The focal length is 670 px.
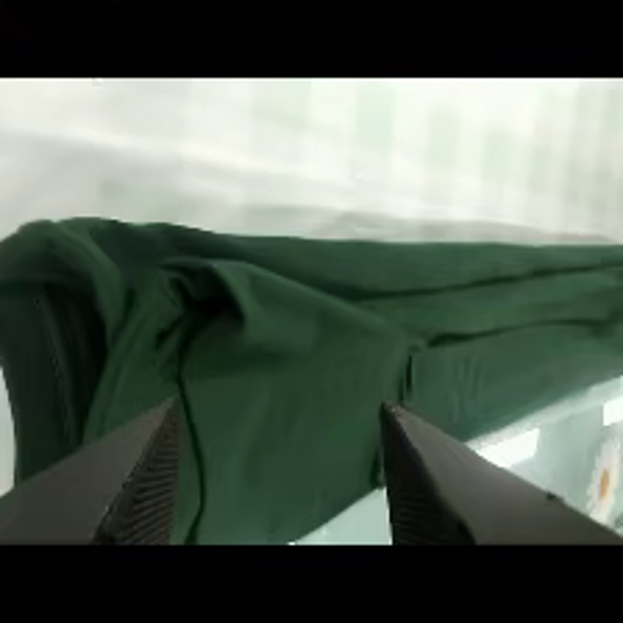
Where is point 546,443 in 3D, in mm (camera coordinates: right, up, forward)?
(246, -116, 640)

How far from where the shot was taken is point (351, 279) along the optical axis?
0.39 m

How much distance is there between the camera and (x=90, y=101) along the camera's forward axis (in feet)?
0.86

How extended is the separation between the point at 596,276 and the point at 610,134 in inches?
5.56

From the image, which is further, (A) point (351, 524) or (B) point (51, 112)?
(A) point (351, 524)

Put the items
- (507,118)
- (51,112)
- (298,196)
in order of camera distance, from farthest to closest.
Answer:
(507,118), (298,196), (51,112)

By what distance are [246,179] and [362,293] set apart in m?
0.11

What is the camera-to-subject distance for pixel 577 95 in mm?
590

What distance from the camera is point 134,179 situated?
28.1cm

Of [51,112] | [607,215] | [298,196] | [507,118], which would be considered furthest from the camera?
[607,215]

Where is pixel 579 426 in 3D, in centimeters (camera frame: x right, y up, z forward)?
(30.4, -11.0, 70.1)

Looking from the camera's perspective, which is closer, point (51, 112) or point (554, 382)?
point (51, 112)

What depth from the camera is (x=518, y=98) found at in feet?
1.69

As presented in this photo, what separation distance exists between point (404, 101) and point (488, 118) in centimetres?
10.6

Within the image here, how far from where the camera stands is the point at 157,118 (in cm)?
28.5

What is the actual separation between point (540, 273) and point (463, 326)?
138mm

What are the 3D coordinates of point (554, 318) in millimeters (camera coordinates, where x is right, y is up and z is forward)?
(243, 4, 612)

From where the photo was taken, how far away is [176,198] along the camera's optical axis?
0.976 ft

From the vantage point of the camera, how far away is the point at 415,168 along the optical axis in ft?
1.40

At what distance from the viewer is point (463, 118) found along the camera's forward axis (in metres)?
0.46

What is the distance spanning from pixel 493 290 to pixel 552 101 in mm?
174

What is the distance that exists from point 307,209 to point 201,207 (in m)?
0.07

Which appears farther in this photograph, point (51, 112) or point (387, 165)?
point (387, 165)
